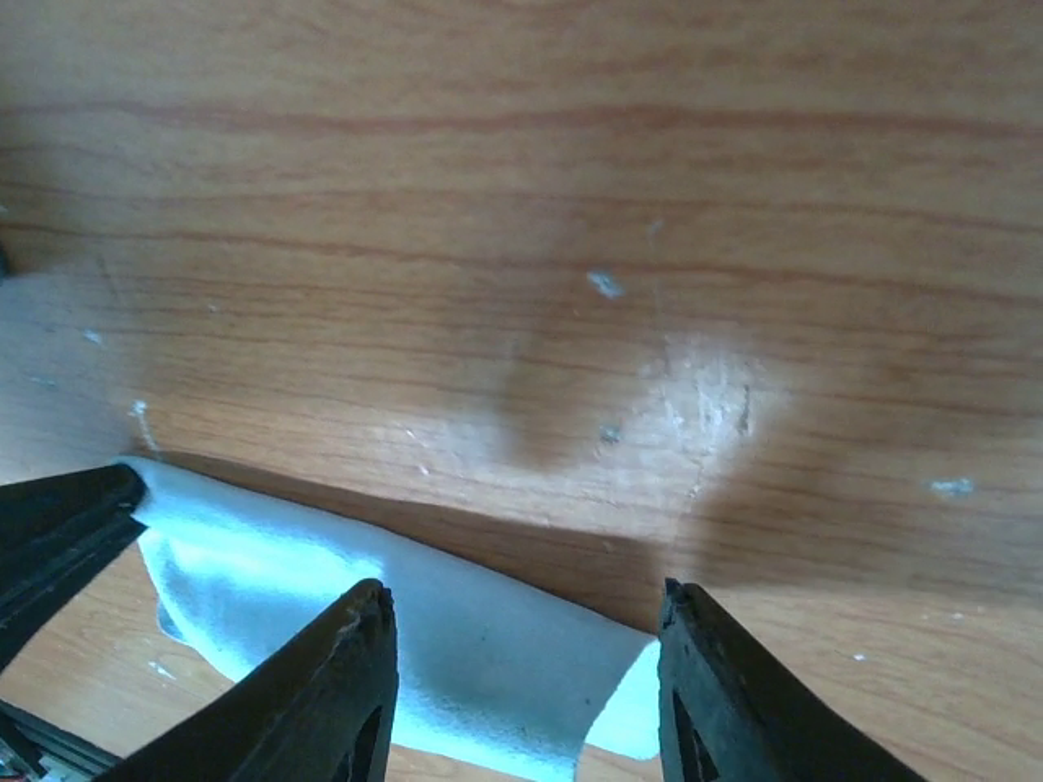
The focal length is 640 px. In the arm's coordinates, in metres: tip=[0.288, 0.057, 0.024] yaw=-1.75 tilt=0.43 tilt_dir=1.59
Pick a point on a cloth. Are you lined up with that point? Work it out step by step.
Cloth: pixel (515, 675)
Going straight down, the gripper lands at: (568, 536)
Gap right in the image ~ -0.004 m
Gap up in the image ~ -0.023 m
Image right, in the arm's axes = (cos(yaw), sin(yaw)) = (cos(-1.75), sin(-1.75)) = (-0.178, -0.984)
Image up, in the arm's axes = (-sin(yaw), cos(yaw)) = (0.984, -0.178)
Move = gap right * image right + gap up * image up = -0.004 * (-0.178, -0.984) + (-0.023) * (0.984, -0.178) = (-0.022, 0.008) m
Goal = tip + move = (0.288, 0.057) + (-0.022, 0.008) = (0.266, 0.065) m
Distance to move = sqrt((-0.022)**2 + 0.008**2) = 0.023 m
Lined up (within 0.02 m)? 0.023 >= 0.02, so no
